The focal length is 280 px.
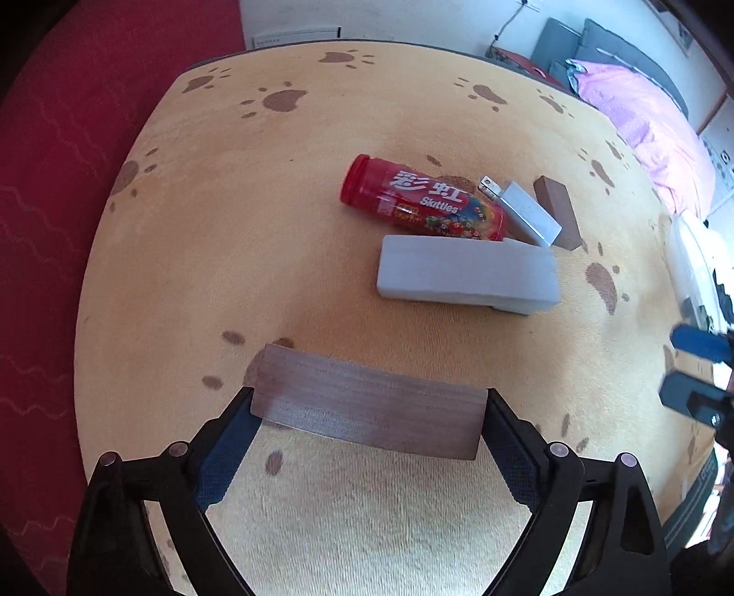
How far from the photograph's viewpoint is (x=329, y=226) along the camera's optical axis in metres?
0.154

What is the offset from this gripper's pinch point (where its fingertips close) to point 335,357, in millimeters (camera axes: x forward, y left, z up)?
(3, 15, 13)

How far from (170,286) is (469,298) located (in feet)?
0.534

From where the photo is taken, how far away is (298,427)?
95 millimetres

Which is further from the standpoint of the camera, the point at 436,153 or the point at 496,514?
the point at 436,153

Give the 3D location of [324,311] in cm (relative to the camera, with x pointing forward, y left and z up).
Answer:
(14.0, 2.1, 0.0)

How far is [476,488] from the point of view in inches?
4.74

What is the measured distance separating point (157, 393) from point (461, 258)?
6.82 inches

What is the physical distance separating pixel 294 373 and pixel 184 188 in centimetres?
15.9

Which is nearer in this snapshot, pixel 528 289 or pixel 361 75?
pixel 528 289

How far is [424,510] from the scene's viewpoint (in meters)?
0.115

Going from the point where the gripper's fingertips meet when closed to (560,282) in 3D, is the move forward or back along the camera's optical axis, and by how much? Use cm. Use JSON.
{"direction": "forward", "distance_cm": 3.1}

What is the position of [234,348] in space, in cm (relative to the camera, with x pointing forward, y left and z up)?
(12.9, 6.7, -1.9)

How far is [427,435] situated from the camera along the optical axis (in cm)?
9.4

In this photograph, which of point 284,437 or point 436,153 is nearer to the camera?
point 284,437

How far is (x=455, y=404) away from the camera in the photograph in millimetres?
97

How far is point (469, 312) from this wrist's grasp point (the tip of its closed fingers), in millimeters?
68

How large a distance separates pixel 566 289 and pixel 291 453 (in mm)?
197

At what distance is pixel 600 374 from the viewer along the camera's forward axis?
14.7 centimetres

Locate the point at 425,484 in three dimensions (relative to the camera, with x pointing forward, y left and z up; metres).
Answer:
(0.120, -0.029, -0.086)

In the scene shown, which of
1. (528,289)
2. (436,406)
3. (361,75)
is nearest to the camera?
(436,406)

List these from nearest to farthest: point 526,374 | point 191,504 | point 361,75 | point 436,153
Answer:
point 191,504, point 526,374, point 436,153, point 361,75

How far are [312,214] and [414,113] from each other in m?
0.139

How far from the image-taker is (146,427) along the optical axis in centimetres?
11.0

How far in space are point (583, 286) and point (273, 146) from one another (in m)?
0.248

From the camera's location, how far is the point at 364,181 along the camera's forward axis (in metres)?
0.136

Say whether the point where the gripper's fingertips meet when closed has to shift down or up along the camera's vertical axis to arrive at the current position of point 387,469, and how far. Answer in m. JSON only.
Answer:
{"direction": "down", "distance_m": 0.041}
